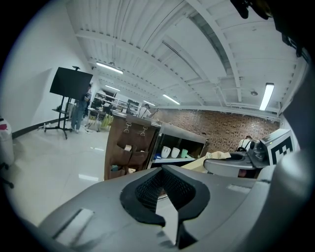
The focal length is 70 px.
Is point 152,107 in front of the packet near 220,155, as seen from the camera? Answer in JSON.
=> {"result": false}
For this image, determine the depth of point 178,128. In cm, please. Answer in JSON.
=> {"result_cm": 56.3}
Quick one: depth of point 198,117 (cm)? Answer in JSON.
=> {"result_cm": 334.9}
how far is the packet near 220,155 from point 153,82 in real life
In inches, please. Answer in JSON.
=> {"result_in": 149.7}
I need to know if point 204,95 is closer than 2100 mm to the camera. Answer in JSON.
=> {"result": false}
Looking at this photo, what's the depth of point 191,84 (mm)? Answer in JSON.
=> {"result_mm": 2414}
